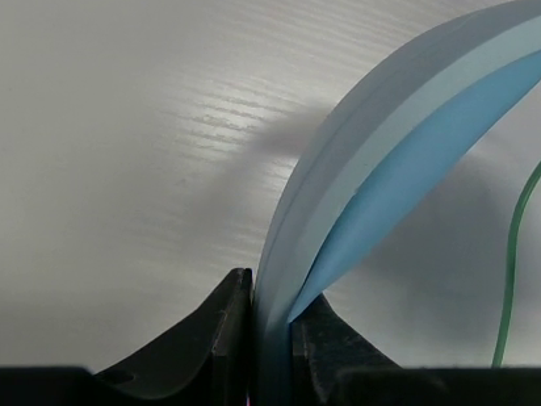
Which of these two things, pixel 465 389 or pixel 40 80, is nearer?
pixel 465 389

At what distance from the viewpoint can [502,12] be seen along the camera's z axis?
0.111m

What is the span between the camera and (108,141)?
0.207 m

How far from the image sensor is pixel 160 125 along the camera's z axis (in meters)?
0.212

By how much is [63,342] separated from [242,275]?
0.103 metres

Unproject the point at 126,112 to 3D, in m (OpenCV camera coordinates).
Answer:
(-0.057, -0.036, 0.209)

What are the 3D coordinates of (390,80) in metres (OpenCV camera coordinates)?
(0.026, -0.026, 0.112)

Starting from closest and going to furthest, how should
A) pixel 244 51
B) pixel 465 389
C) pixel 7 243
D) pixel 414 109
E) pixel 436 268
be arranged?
pixel 465 389
pixel 414 109
pixel 7 243
pixel 244 51
pixel 436 268

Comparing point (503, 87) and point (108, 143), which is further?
point (108, 143)

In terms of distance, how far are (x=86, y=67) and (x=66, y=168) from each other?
0.040 metres

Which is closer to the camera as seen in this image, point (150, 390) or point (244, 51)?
point (150, 390)

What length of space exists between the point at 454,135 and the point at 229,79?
0.128 m

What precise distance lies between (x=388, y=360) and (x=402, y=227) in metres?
0.164

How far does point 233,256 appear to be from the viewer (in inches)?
8.60

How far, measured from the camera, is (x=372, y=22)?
0.777ft

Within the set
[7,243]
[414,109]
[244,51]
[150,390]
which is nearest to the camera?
[150,390]

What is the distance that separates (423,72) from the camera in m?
0.105

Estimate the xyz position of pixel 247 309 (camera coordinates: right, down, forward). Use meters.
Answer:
(-0.005, 0.026, 0.123)

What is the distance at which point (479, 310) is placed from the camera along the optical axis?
249 mm

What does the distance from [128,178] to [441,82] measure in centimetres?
14.1

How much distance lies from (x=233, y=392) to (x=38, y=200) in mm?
136

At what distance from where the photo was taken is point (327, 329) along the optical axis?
96mm

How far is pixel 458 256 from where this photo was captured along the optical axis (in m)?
0.247
